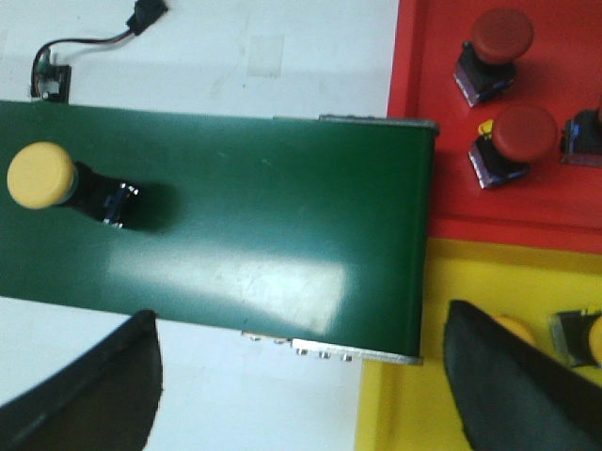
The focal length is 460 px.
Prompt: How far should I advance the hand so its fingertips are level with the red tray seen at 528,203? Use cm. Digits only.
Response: 23.2

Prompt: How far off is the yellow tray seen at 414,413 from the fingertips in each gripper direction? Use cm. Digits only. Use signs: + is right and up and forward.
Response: (7.9, -18.1, 16.6)

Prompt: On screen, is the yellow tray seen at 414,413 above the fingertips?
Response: no

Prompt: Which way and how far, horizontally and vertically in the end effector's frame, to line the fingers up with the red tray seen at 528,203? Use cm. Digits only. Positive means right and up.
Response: (16.7, -4.3)

